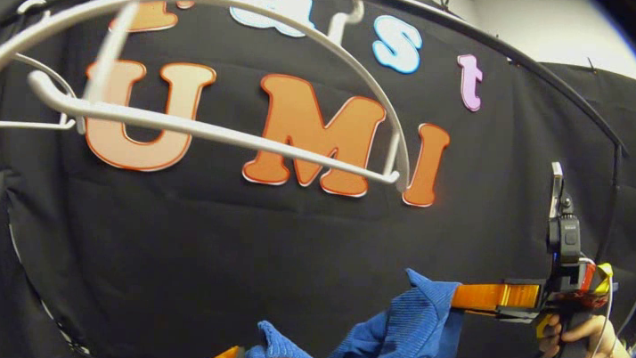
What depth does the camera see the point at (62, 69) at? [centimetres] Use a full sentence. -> The distance between the lens and the point at (62, 69) is 45.4 centimetres.
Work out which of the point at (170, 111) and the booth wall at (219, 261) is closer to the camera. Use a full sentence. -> For the point at (170, 111) versus the booth wall at (219, 261), closer to the camera is the point at (170, 111).
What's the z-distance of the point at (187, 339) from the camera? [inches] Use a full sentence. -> The depth of the point at (187, 339) is 27.0 inches.
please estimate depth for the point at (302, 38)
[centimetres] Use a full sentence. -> In this image, the depth of the point at (302, 38) is roughly 67.2 centimetres.
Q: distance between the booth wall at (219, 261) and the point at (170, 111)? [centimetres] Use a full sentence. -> In the real scene, the booth wall at (219, 261) and the point at (170, 111) are separated by 45.2 centimetres, point to point.
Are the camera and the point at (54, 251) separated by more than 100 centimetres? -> No
